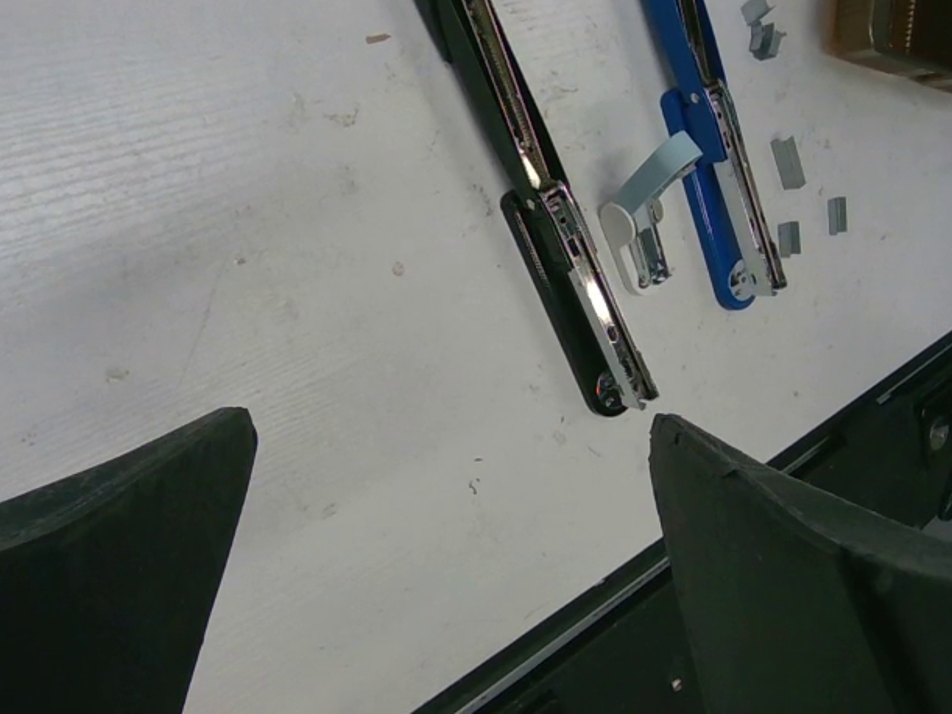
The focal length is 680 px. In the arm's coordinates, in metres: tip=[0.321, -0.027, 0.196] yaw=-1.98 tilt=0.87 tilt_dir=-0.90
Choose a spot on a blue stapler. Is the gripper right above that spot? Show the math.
Blue stapler: at (745, 268)
Going straight down, the gripper lands at: (264, 330)
Error right in the picture ≈ 0.304 m
Error up in the picture ≈ 0.028 m
Picture right, in the arm's axes = (cos(yaw), sin(yaw)) = (cos(-1.98), sin(-1.98)) = (-0.398, -0.917)
Picture up, in the arm's axes = (-sin(yaw), cos(yaw)) = (0.917, -0.398)
Move = error right · picture right + error up · picture up = 0.304 · (-0.398, -0.917) + 0.028 · (0.917, -0.398) = (-0.095, -0.290) m
Goal = tip + move = (0.321, -0.027) + (-0.095, -0.290) = (0.226, -0.317) m
Length of the move = √((-0.095)² + (-0.290)²) = 0.305 m
Lined up (within 0.02 m)? 0.305 ≥ 0.02, so no
